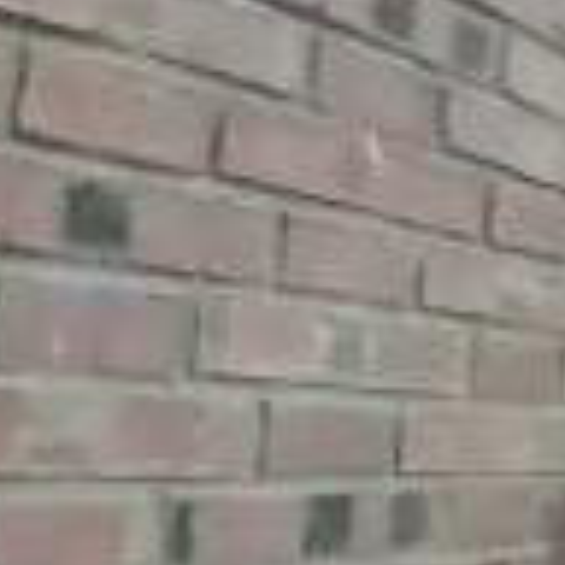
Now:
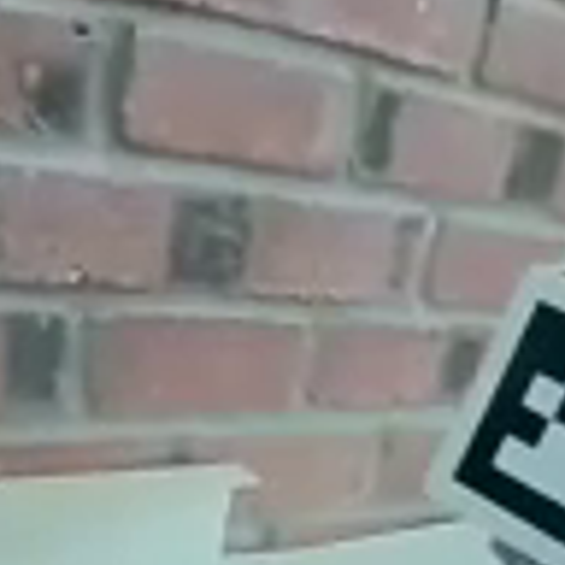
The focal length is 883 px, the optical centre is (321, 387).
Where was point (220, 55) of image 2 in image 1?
[36, 508]
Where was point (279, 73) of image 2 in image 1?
[87, 510]
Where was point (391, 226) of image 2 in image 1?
out of view
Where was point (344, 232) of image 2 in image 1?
out of view
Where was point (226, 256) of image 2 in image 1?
out of view
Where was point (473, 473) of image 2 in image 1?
out of view
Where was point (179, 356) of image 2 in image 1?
out of view
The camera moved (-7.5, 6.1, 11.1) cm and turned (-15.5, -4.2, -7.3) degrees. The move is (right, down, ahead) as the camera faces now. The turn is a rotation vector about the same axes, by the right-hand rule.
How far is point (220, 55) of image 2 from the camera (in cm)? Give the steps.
Same point in image 1: (36, 508)
Lens distortion: too large to triangulate
Depth by eye ≈ 35.8 cm
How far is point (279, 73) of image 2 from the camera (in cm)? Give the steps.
Same point in image 1: (87, 510)
Lens distortion: too large to triangulate
Depth by eye ≈ 37.6 cm
